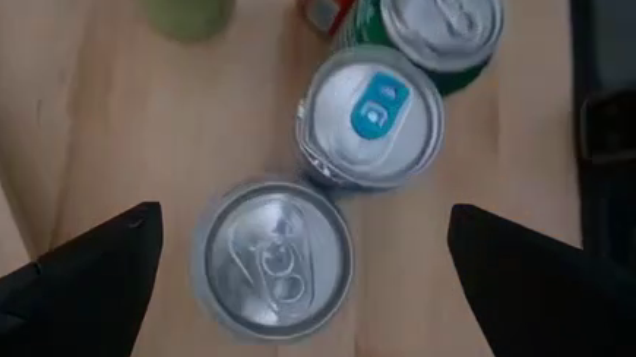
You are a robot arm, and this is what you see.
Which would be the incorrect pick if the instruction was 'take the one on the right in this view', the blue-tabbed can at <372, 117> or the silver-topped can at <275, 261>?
the silver-topped can
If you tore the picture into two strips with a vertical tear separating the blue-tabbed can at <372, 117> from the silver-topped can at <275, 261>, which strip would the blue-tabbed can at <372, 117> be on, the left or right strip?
right
